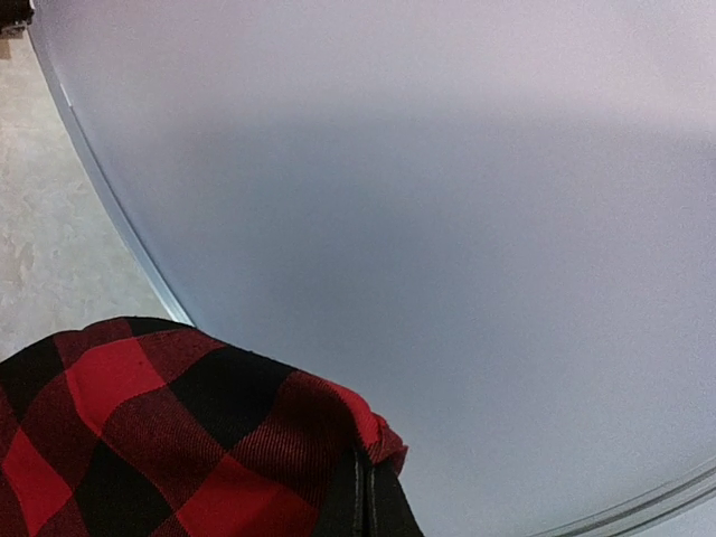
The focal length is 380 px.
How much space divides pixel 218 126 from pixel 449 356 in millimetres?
282

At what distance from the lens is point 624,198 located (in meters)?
0.228

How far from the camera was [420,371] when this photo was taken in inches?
12.52

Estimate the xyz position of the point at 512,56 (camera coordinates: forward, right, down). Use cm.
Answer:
(22.6, 10.8, -14.8)

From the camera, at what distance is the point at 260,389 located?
117 mm

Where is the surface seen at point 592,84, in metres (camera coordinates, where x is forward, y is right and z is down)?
(0.213, 0.164, -0.129)

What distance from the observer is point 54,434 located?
4.54 inches

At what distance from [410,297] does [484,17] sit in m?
0.223

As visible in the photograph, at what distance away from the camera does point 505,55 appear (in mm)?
227

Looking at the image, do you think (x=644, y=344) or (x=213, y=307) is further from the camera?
(x=213, y=307)

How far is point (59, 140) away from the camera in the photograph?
1.066ft

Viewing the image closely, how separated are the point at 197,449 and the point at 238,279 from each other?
25.0cm

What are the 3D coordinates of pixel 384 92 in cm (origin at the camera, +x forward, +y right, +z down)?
(26.1, 1.8, -12.9)

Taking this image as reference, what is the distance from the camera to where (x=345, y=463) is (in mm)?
82

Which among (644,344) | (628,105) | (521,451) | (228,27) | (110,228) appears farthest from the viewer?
(110,228)

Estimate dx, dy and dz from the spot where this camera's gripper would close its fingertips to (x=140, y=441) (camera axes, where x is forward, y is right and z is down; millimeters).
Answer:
(21, -82, 11)

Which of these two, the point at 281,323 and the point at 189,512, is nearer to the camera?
the point at 189,512

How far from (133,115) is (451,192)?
0.333 m

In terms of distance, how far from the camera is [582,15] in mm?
199

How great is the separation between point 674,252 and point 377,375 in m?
0.272

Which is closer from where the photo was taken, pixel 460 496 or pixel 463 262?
pixel 463 262

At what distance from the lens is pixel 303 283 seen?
1.075 feet

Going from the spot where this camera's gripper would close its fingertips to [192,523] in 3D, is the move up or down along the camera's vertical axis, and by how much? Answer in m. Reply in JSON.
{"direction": "down", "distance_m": 0.035}

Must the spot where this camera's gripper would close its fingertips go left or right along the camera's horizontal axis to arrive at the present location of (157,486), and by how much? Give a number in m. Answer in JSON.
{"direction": "left", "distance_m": 0.075}

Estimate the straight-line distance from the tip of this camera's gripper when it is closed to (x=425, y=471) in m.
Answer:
0.309

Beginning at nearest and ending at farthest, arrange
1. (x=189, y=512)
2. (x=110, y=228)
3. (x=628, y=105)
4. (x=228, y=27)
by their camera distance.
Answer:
1. (x=189, y=512)
2. (x=628, y=105)
3. (x=228, y=27)
4. (x=110, y=228)

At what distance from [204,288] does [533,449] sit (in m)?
0.360
